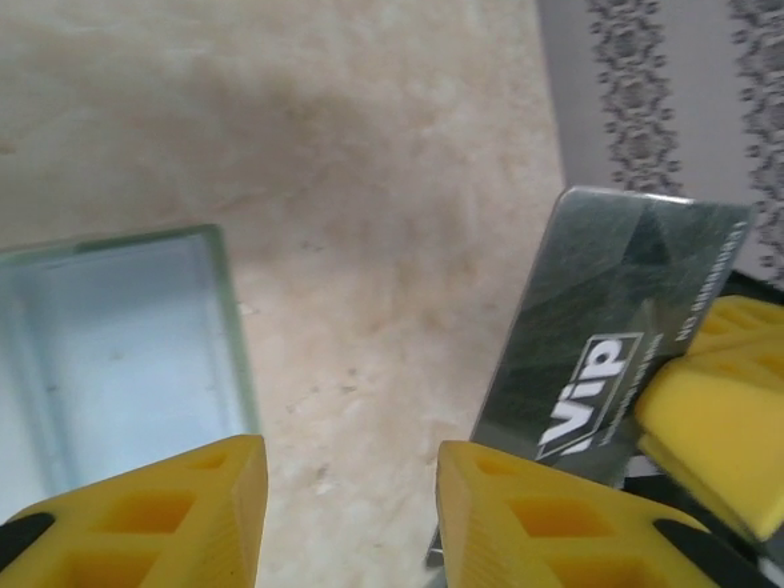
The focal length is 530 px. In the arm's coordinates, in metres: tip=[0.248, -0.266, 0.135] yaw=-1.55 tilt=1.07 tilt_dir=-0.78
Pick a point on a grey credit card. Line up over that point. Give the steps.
Grey credit card: pixel (631, 268)
Spot straight below the gripper: (65, 426)
Error right in the image ≈ 0.024 m
Error up in the image ≈ 0.035 m
Image right, in the arm's axes = (cos(yaw), sin(yaw)) = (cos(-1.55), sin(-1.55)) = (0.021, -1.000)
Image up, in the arm's axes = (-sin(yaw), cos(yaw)) = (1.000, 0.021)
Move = error right × image right + error up × image up = 0.024 × (0.021, -1.000) + 0.035 × (1.000, 0.021) = (0.036, -0.023) m
Goal = tip + move = (0.248, -0.266) + (0.036, -0.023) = (0.284, -0.289) m
Length of the move = √(0.036² + (-0.023)²) = 0.043 m
Lined up to begin with (within 0.02 m)? 0.043 ≥ 0.02, so no
